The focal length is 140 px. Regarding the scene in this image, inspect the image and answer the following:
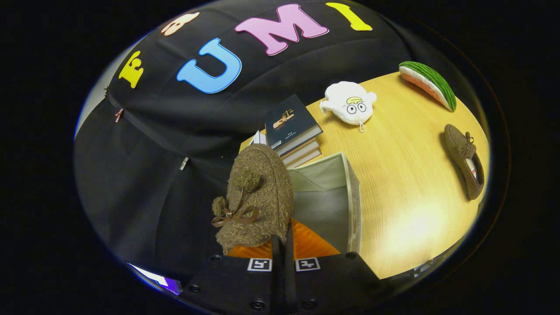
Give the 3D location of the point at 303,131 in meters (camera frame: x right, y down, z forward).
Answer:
(0.055, -0.101, 0.390)

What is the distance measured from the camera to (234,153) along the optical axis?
41.70 inches

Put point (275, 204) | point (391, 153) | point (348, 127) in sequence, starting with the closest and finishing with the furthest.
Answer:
1. point (275, 204)
2. point (391, 153)
3. point (348, 127)

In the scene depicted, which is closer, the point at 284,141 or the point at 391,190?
the point at 391,190

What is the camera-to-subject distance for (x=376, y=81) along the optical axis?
47.7 centimetres

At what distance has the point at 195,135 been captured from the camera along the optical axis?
0.883 meters

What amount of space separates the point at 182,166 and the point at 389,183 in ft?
3.979

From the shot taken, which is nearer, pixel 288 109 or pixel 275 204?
pixel 275 204

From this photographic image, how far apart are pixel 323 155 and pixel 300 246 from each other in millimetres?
402

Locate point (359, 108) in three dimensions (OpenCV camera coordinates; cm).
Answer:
(22.9, -18.9, 36.0)

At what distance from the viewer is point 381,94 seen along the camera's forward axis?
1.392ft

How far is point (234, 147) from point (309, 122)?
759 mm

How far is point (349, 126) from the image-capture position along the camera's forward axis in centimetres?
45.3

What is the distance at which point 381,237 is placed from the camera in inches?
8.83

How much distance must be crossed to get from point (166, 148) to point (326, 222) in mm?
1173

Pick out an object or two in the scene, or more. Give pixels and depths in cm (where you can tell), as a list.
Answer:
- open storage box [351,193]: 17.7 cm
- table [407,184]
- brown fuzzy shoe [256,193]: 13.1 cm

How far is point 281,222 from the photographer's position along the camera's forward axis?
0.371 feet

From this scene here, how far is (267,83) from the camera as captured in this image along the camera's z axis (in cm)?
64.2
